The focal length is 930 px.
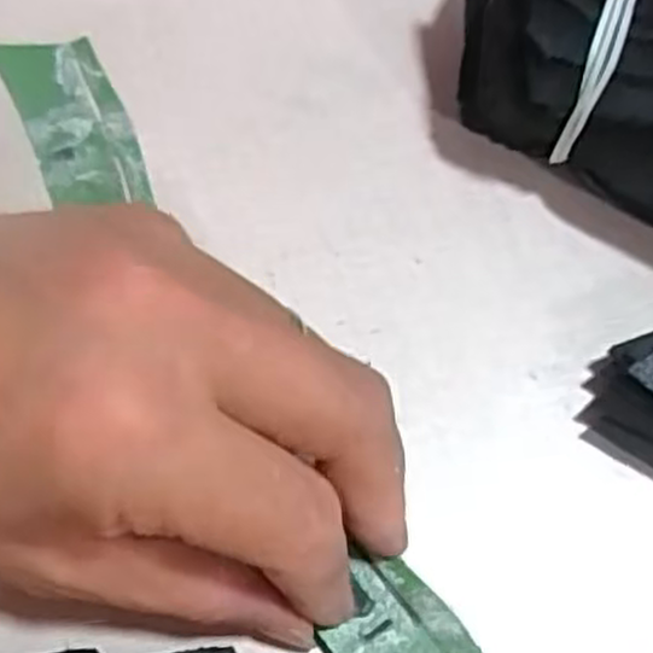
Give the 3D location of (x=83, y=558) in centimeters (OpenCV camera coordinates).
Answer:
(-4.6, 4.4, 17.6)

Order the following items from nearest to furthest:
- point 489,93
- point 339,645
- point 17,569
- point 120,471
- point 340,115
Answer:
point 120,471 → point 17,569 → point 339,645 → point 489,93 → point 340,115

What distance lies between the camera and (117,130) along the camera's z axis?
25.9 cm

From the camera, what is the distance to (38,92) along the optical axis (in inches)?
10.39

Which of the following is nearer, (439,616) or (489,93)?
(439,616)

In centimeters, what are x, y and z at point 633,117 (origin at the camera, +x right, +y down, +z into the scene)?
(7.2, -4.9, 21.9)

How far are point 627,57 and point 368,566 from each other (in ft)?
0.432

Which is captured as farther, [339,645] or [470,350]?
[470,350]

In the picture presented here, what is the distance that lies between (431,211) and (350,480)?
0.094m

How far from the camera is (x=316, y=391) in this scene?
6.67 inches

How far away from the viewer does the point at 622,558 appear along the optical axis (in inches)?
8.66

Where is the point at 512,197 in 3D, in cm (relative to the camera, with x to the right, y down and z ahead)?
(5.0, -3.5, 25.2)

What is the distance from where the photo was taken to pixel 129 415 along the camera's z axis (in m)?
0.149

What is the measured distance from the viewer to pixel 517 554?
0.726 feet

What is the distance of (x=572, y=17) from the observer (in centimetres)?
21.6

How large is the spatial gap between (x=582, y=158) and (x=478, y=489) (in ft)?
0.281

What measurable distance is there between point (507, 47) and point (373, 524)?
4.55 inches

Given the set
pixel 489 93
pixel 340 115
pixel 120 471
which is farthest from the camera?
pixel 340 115

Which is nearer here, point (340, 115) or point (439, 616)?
point (439, 616)

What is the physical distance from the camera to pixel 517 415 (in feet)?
0.756

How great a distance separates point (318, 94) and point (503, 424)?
10.7 cm

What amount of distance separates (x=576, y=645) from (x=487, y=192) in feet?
0.386

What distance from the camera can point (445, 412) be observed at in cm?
23.1
